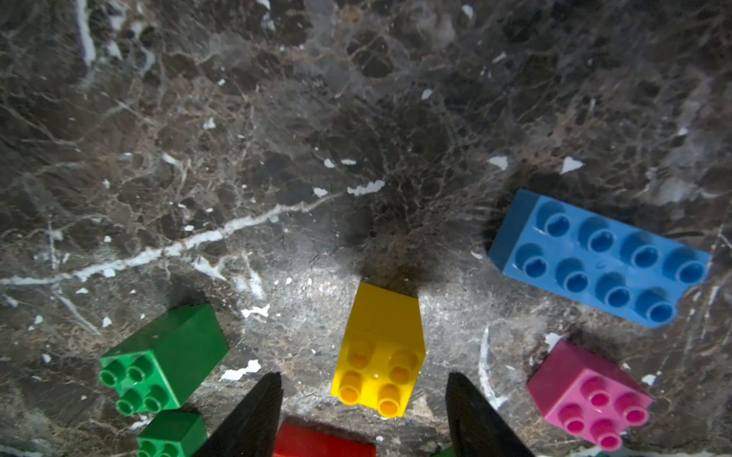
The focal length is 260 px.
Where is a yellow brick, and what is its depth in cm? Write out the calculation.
Location: (380, 348)
Edge pixels: (342, 340), (422, 364)
Size in pixels = sqrt((422 - 342)^2 + (364 - 340)^2) = 84 px
Physical size: about 3.1 cm
Depth = focal length * physical size / size in pixels = 260 * 3.1 / 84 = 9.6 cm
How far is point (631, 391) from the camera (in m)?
0.111
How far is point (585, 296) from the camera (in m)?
0.103
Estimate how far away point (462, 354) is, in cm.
13.8
